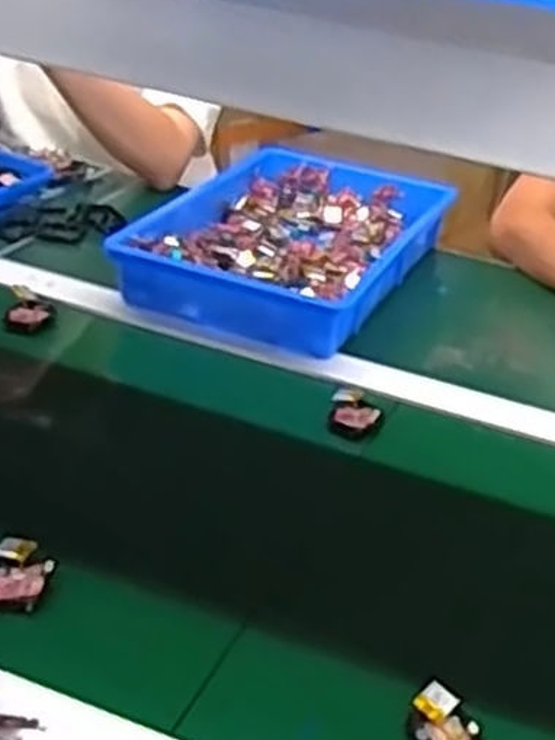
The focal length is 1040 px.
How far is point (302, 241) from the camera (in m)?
1.08
